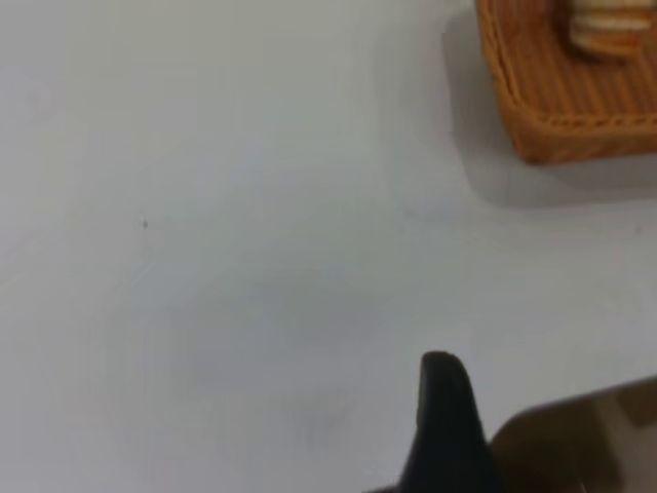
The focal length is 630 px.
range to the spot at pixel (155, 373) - 40.9 cm.
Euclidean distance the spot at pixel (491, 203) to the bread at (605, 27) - 16.8 cm.
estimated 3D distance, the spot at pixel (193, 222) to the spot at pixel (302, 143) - 10.6 cm.
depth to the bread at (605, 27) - 48.5 cm.
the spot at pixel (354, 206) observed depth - 46.4 cm.
